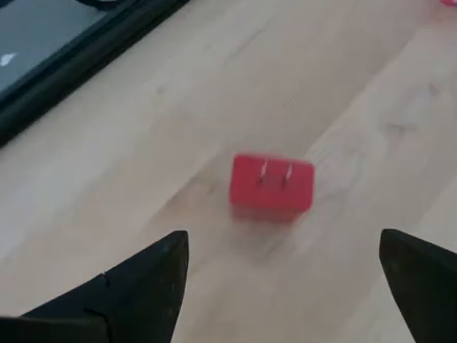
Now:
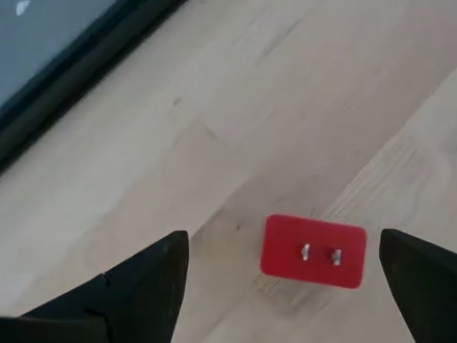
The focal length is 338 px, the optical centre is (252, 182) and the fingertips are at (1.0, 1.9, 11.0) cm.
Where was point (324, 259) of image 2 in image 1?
[279, 187]
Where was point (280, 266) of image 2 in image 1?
[244, 196]
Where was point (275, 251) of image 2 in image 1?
[240, 183]
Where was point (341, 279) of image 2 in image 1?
[293, 202]
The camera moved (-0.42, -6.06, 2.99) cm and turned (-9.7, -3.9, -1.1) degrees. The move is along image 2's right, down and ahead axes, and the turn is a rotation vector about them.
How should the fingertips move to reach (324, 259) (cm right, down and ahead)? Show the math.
Match in image 1: (279, 187)
Lens distortion: small
Without the rotation = (279, 187) rotated by (9.7, 3.9, 1.1) degrees = (303, 130)
Parallax in y = 130 - 259 = -129 px
Pixels from centre = 130 - 182 = -52 px
Depth = (focal length * move down - pixels from centre * move ahead) / parallax = (338 * (-6.06) - (-52) * 2.99) / (-129) = (-2048.28 - (-155.48)) / (-129) = -1892.8 / (-129) = 14.7 cm
Right of the camera = (x - centre x) * depth / focal length = (324 - 252) * 14.7 / 338 = 3.1 cm
Down from the camera = (y - centre y) * depth / focal length = (259 - 182) * 14.7 / 338 = 3.3 cm
From the fingertips = (right, down, depth) - fingertips = (3.1, 3.3, 14.7) - (1.0, 1.9, 11.0) = (2.1, 1.4, 3.7) cm
Is that point where the fingertips would close? no
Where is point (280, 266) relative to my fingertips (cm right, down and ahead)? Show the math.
Match in image 1: (244, 196)
Lens distortion: small
Without the rotation = (244, 196) rotated by (9.7, 3.9, 1.1) degrees = (267, 139)
Parallax in y = 139 - 266 = -127 px
Pixels from centre = 139 - 182 = -43 px
Depth = (focal length * move down - pixels from centre * move ahead) / parallax = (338 * (-6.06) - (-43) * 2.99) / (-127) = (-2048.28 - (-128.57)) / (-127) = -1919.71 / (-127) = 15.1 cm
Right of the camera = (x - centre x) * depth / focal length = (280 - 252) * 15.1 / 338 = 1.3 cm
Down from the camera = (y - centre y) * depth / focal length = (266 - 182) * 15.1 / 338 = 3.8 cm
From the fingertips = (right, down, depth) - fingertips = (1.3, 3.8, 15.1) - (1.0, 1.9, 11.0) = (0.3, 1.9, 4.1) cm
Is that point where the fingertips would close? no
